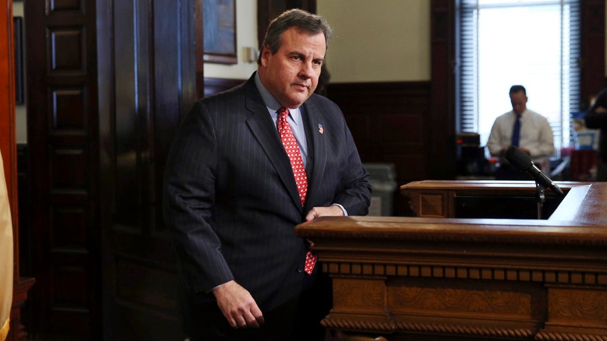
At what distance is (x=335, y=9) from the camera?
8393 millimetres

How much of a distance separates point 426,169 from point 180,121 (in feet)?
15.1

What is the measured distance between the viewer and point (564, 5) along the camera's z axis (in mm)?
7840

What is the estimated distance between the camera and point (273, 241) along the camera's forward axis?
2155mm

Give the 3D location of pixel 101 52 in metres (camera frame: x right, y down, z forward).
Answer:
(-1.16, -0.68, 4.66)

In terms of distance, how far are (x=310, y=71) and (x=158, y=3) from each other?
2273mm

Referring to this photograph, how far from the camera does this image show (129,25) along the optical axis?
4.44 m

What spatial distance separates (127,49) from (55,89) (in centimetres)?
69

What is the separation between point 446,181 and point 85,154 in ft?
9.45

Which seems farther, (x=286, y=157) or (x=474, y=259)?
(x=286, y=157)

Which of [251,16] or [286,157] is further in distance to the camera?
[251,16]

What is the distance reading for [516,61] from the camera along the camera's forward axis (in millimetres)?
8073

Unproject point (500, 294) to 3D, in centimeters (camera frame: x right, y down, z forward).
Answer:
(40, 25, 165)

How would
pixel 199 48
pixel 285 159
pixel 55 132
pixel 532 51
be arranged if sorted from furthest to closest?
pixel 532 51
pixel 55 132
pixel 199 48
pixel 285 159

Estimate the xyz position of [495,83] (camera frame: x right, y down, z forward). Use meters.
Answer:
(1.91, -0.87, 8.15)

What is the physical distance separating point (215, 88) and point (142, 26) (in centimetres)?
151

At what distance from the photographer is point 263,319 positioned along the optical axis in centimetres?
204

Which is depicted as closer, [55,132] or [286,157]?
[286,157]

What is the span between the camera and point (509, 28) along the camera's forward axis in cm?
807

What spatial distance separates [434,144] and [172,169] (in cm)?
630

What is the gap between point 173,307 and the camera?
4303mm

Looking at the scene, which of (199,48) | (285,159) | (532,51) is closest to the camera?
(285,159)

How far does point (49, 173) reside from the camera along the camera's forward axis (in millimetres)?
4968
